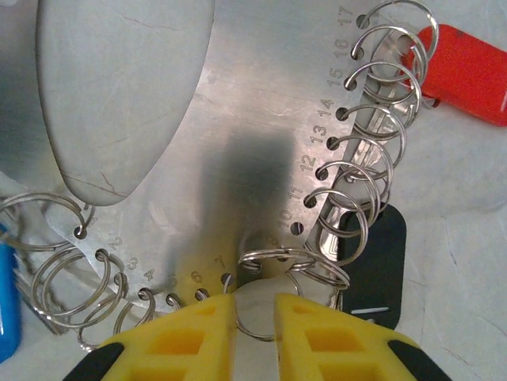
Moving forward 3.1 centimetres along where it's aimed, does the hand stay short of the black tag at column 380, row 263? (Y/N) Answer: N
